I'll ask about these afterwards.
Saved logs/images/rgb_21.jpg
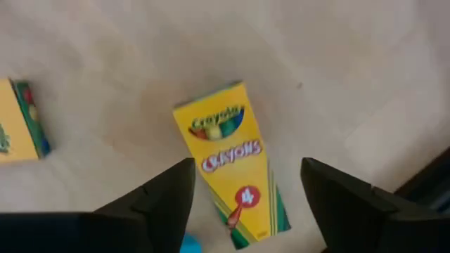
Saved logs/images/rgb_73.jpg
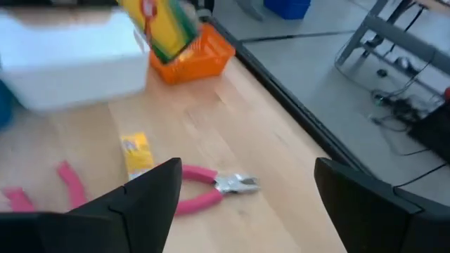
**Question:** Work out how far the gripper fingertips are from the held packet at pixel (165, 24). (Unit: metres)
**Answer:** 0.298m away.

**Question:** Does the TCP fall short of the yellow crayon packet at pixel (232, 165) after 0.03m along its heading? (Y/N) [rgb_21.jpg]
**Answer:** N

